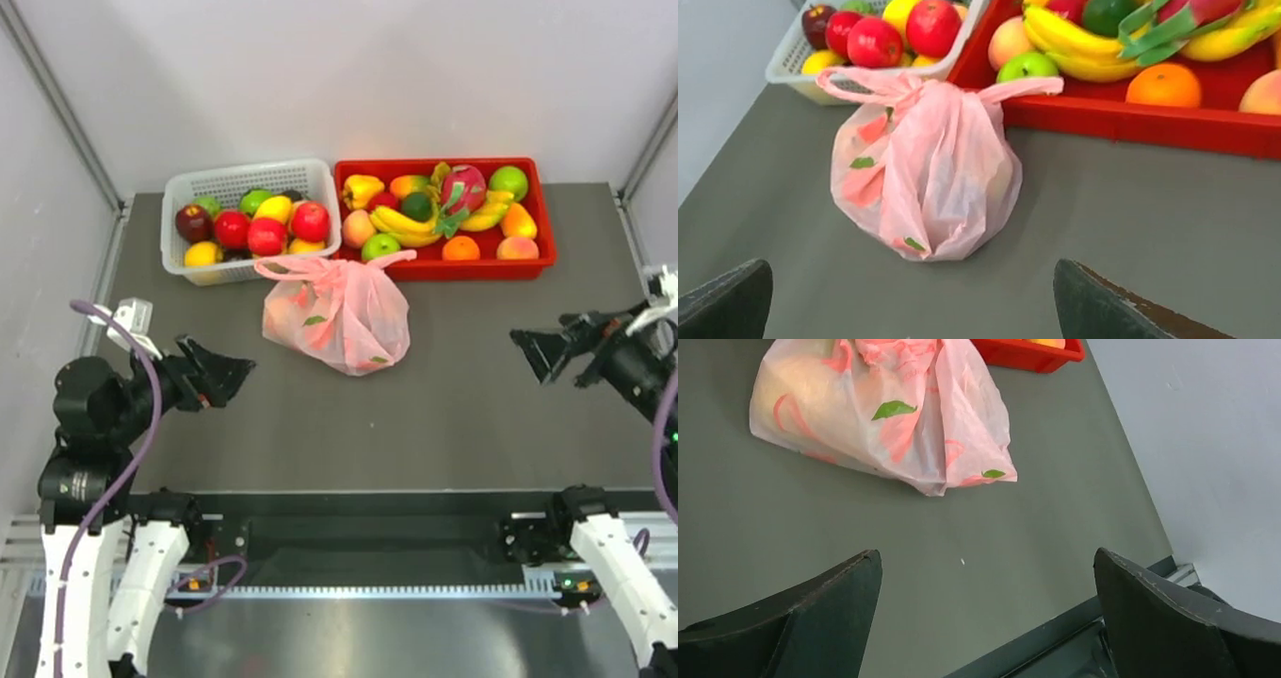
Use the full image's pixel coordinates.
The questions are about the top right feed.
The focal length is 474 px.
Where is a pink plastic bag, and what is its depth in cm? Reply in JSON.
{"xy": [924, 181], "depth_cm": 50.3}
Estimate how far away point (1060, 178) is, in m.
0.570
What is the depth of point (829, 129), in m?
0.792
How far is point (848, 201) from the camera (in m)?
0.566
